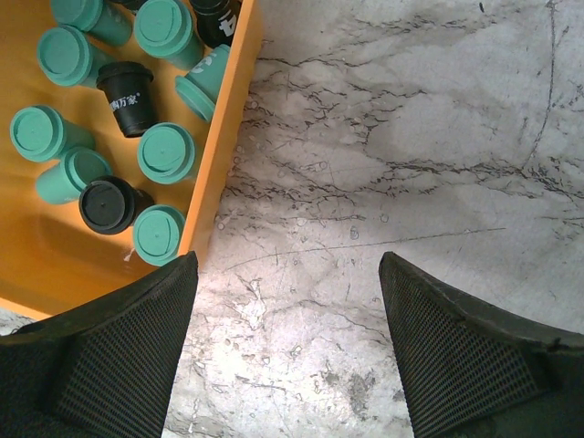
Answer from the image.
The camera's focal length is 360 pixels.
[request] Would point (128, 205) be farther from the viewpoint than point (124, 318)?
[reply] Yes.
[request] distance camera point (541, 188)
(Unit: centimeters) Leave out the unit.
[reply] 22
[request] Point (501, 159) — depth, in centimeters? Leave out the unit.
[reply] 23
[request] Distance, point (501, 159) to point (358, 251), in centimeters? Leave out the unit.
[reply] 11
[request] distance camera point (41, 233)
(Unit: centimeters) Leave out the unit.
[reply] 26
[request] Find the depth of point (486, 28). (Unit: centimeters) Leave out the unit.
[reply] 23
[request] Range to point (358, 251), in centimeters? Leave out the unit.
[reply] 24
